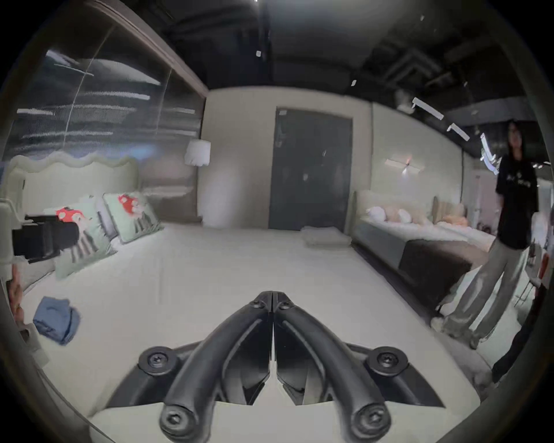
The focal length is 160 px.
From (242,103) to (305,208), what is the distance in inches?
89.05

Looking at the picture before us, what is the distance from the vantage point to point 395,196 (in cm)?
263.1

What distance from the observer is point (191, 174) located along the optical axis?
2.489m

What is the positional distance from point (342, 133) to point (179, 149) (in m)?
2.770

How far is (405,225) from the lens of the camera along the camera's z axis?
208.4 centimetres

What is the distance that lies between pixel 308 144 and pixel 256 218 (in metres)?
1.602

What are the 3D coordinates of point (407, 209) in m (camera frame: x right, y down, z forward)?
(2.525, -0.248, 2.506)

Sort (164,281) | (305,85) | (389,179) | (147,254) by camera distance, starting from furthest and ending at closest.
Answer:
(389,179) > (305,85) > (147,254) > (164,281)

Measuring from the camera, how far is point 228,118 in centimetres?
251.2

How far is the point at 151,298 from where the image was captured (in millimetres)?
400

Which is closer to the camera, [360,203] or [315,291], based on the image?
[315,291]

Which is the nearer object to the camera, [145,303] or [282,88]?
[145,303]

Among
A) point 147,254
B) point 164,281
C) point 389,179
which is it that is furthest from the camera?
point 389,179

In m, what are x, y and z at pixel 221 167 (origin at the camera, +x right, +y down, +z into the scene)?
(-0.983, -0.977, 2.707)

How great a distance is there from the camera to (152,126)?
4.397ft

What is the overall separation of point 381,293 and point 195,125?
3.251m

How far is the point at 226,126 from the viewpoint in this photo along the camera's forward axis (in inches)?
100.33

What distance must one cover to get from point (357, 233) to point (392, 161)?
1.684 metres

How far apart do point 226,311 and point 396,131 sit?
3.962m

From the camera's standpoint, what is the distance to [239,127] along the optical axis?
2558 mm

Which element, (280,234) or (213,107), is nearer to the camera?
(280,234)

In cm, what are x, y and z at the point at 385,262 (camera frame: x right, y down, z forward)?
(133.8, 49.5, 169.1)

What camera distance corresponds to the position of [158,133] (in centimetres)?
148.5
